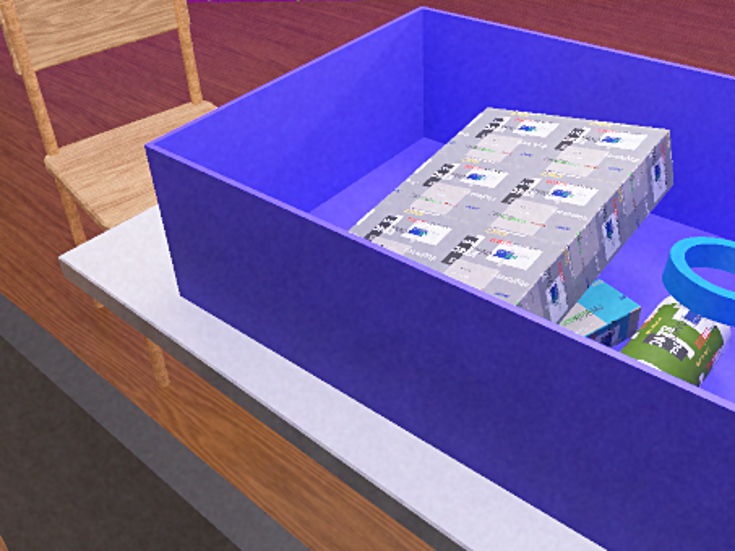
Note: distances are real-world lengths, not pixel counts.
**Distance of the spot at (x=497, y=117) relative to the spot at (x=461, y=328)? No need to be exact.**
~35 cm.

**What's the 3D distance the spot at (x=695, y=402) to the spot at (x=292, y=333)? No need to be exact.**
~35 cm.

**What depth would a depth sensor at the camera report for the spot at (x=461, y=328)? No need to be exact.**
~55 cm.

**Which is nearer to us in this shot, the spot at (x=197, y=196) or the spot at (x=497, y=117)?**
The spot at (x=197, y=196).

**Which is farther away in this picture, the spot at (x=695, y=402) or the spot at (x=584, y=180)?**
The spot at (x=584, y=180).

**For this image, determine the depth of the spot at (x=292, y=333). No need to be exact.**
~70 cm.

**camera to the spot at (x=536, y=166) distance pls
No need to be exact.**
~74 cm.

